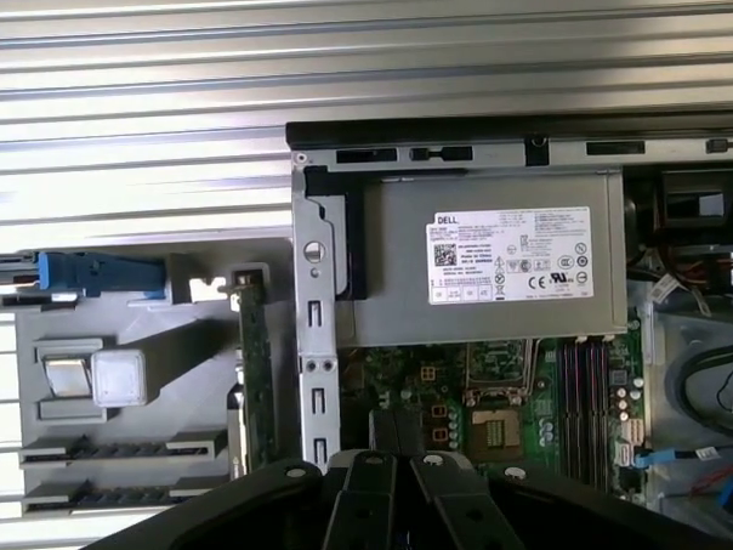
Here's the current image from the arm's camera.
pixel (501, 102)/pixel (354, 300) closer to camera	pixel (354, 300)
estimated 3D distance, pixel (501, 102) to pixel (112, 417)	39.2 centimeters
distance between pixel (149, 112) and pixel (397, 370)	28.0 centimeters
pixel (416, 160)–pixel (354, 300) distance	6.7 centimeters
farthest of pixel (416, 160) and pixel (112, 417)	pixel (112, 417)
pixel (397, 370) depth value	36.6 centimeters
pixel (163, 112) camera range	37.5 centimeters
